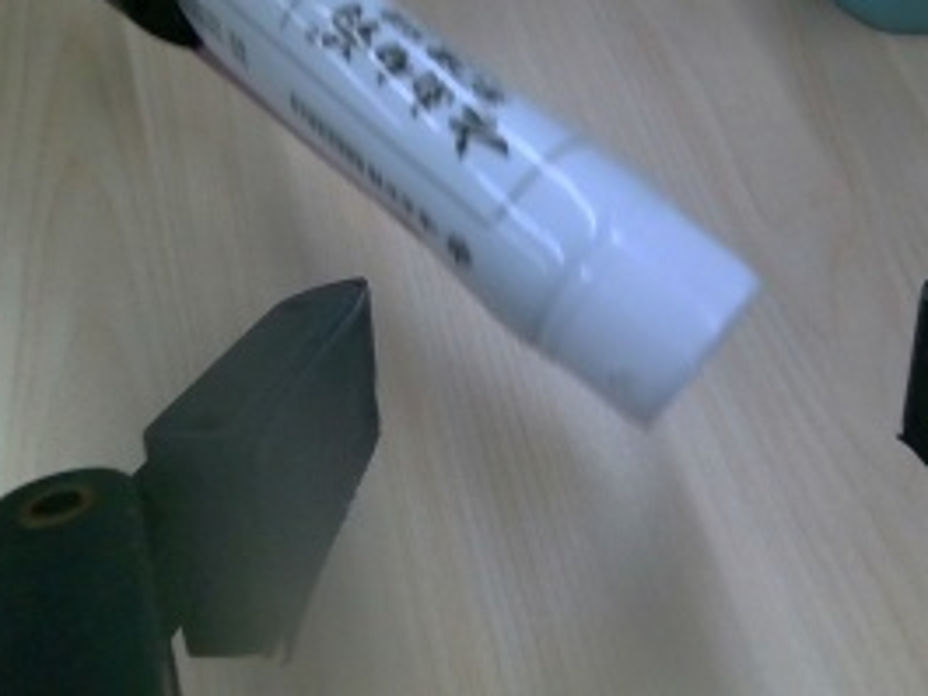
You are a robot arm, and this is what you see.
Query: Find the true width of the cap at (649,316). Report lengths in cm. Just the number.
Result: 2.0
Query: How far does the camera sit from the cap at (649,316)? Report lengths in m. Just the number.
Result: 0.097
